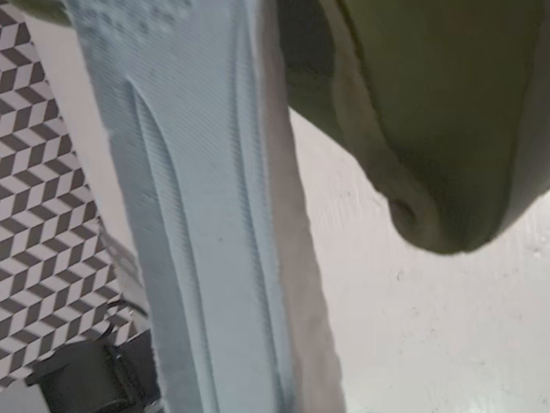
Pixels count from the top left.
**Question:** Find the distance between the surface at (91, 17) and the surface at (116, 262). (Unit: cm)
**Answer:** 68.9 centimetres

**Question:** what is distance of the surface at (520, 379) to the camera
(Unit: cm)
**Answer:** 18.1 centimetres

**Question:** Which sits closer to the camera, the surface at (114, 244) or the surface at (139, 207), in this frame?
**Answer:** The surface at (139, 207)

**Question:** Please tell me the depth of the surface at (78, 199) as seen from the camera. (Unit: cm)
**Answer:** 77.8 centimetres

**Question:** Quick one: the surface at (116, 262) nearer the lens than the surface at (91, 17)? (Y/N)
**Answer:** N

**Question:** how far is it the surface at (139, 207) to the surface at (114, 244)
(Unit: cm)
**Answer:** 65.1 centimetres

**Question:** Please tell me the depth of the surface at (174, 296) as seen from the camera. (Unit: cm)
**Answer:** 11.5 centimetres

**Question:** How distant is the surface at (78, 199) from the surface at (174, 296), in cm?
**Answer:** 71.7 centimetres

